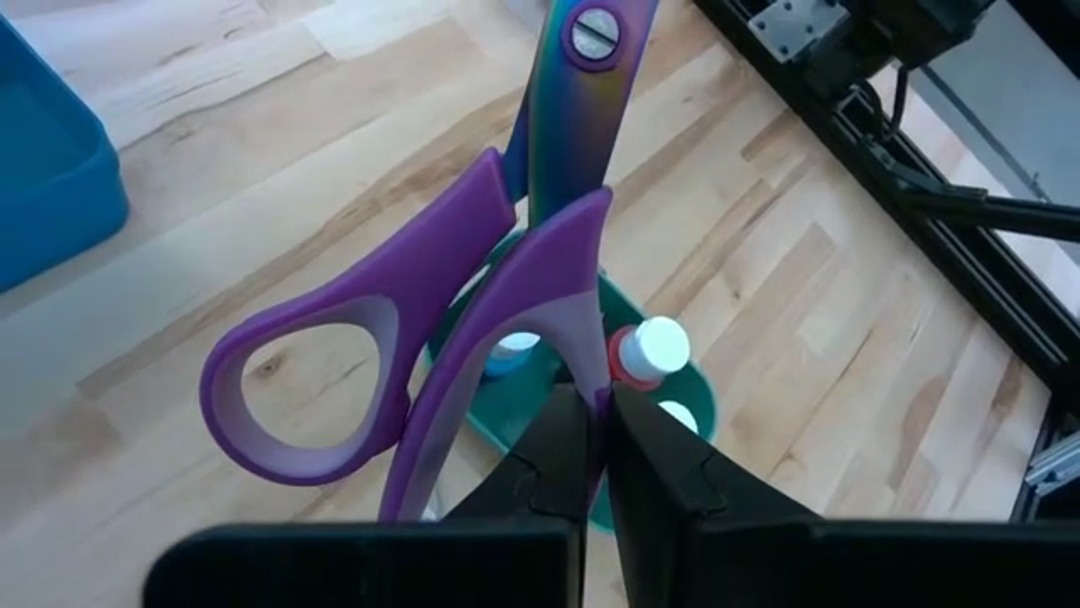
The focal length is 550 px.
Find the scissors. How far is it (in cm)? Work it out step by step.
Pixel: (392, 294)
Endpoints: (424, 209), (610, 393)
Size in pixels = sqrt((610 - 424)**2 + (393 - 209)**2) = 262 px
Physical size ~ 4.5 cm
Distance from the camera = focal length * physical size / size in pixels = 550 * 4.5 / 262 = 9.4 cm
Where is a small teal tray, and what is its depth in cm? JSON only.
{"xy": [512, 389], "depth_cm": 32.4}
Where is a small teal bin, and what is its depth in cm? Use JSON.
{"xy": [61, 188], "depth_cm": 22.6}
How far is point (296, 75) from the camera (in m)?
0.345
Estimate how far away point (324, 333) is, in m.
0.300
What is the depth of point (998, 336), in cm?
50.2
